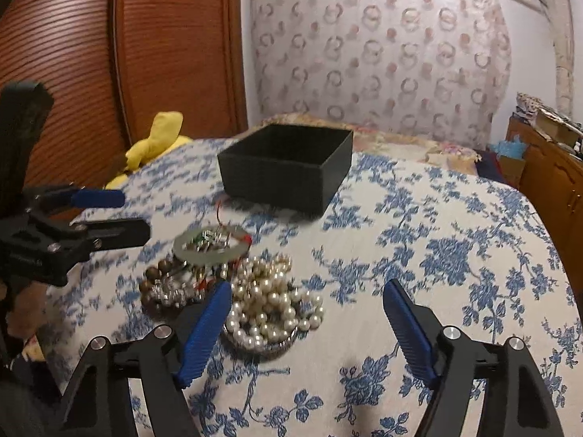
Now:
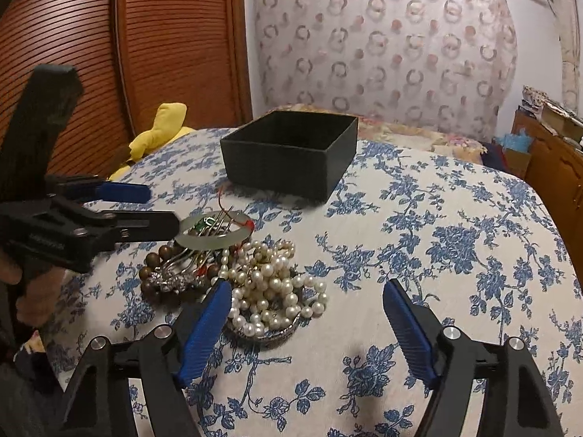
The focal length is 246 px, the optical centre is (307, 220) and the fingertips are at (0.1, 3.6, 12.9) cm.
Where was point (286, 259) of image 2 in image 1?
[283, 274]
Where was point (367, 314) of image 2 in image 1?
[362, 326]
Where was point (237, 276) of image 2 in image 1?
[236, 291]
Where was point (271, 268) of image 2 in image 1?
[270, 283]
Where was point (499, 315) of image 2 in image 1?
[491, 325]
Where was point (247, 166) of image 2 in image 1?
[244, 180]
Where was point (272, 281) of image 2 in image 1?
[270, 296]
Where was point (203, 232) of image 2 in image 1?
[201, 246]
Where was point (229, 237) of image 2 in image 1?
[227, 251]
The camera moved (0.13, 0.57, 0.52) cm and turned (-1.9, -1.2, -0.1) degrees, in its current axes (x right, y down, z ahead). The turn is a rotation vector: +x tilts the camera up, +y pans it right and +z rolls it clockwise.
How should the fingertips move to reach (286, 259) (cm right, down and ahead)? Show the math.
In image 1: (283, 274)
Lens distortion: small
Corrected for the turn = (283, 274) rotated by (1.9, 1.2, 0.1) degrees = (288, 265)
Shift in y = 265 − 259 = 6 px, too small to triangulate
Estimated depth ≈ 15.7 cm
Right of the camera = (x − centre x) × depth / focal length = (286 − 307) × 15.7 / 246 = -1.3 cm
Down from the camera = (y − centre y) × depth / focal length = (259 − 220) × 15.7 / 246 = 2.5 cm
From the fingertips = (right, down, depth) − fingertips = (-1.3, 2.5, 15.7) − (0.1, 3.6, 12.9) = (-1.4, -1.1, 2.8) cm
Is that point where the fingertips would close? no
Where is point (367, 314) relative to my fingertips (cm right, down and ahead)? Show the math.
In image 1: (362, 326)
Lens distortion: small
Corrected for the turn = (362, 326) rotated by (1.9, 1.2, 0.1) degrees = (366, 317)
Shift in y = 317 − 314 = 3 px, too small to triangulate
Estimated depth ≈ 15.2 cm
Right of the camera ≈ 4.0 cm
Down from the camera ≈ 6.3 cm
From the fingertips = (right, down, depth) − fingertips = (4.0, 6.3, 15.2) − (0.1, 3.6, 12.9) = (3.9, 2.7, 2.3) cm
Is that point where the fingertips would close? no
